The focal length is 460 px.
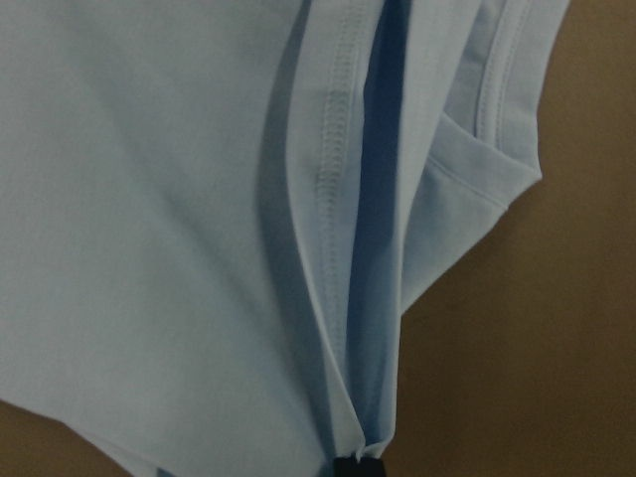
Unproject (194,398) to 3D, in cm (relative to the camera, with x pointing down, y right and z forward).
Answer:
(6.0, -4.7, 17.1)

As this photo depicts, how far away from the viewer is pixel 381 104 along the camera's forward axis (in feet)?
0.589

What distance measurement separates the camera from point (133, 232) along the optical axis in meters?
0.175

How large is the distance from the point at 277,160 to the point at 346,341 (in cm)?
7.5

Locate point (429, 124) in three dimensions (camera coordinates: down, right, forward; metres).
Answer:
(-0.043, 0.043, 0.178)

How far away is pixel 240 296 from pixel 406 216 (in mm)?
70

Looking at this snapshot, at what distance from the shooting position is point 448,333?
0.179m

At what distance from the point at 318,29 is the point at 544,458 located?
18.9cm

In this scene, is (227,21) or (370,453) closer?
(370,453)

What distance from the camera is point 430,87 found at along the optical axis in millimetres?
178

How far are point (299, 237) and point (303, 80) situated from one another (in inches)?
2.45

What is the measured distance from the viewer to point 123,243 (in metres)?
0.175

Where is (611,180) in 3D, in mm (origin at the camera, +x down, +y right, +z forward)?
(-23, 116, 182)

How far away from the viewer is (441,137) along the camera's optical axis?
0.180m

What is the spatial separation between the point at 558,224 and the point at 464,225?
39 mm

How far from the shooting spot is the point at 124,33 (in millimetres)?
182

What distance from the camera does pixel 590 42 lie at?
0.606ft

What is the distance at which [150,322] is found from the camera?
6.81 inches

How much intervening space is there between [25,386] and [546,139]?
0.220 metres
